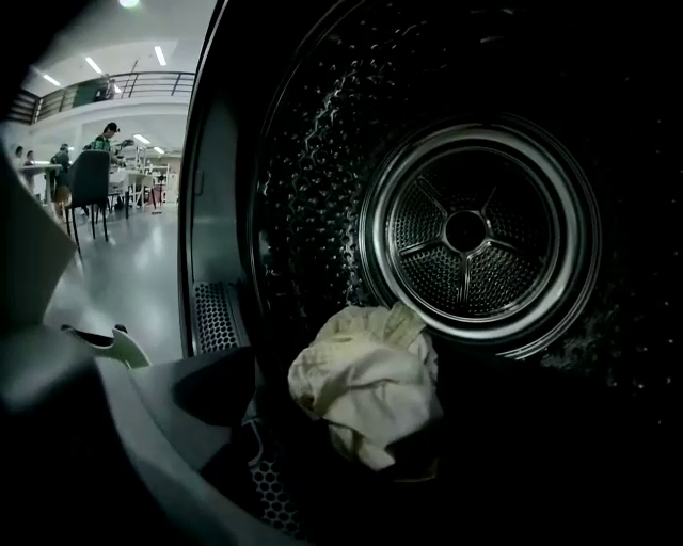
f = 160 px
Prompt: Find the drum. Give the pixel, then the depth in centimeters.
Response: (467, 230), 30 centimeters

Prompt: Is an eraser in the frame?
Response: No

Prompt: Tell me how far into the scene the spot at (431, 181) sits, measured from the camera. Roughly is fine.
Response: 35 centimeters

